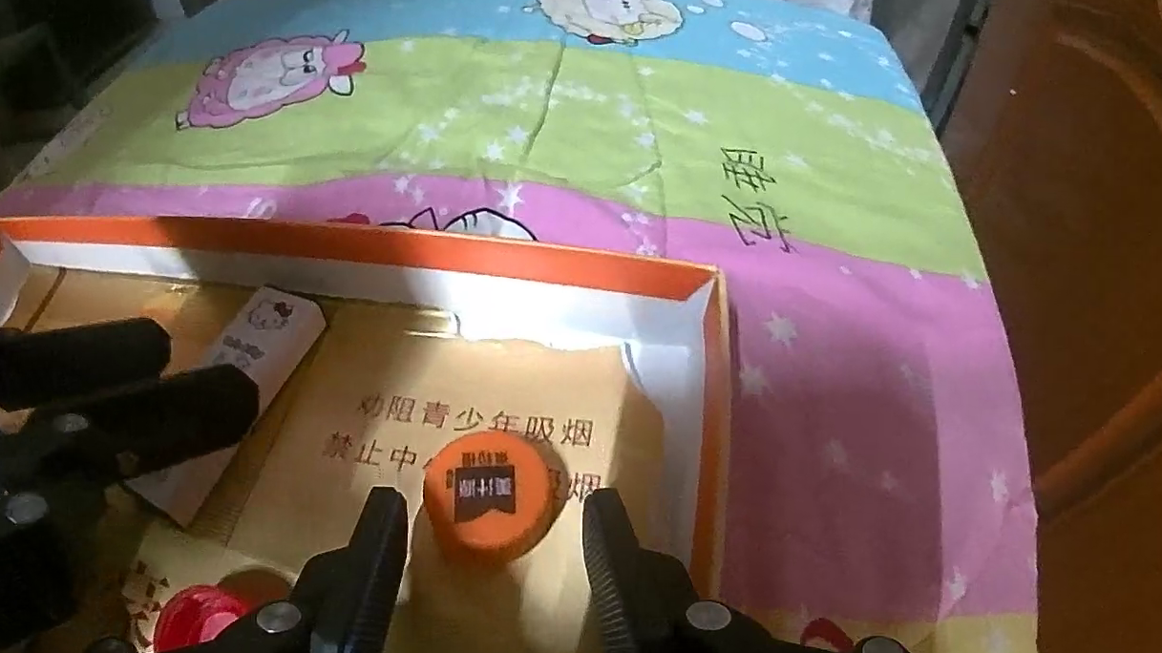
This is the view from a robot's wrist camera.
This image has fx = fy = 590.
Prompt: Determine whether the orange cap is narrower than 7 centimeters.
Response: yes

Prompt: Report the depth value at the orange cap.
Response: 12.6 centimeters.

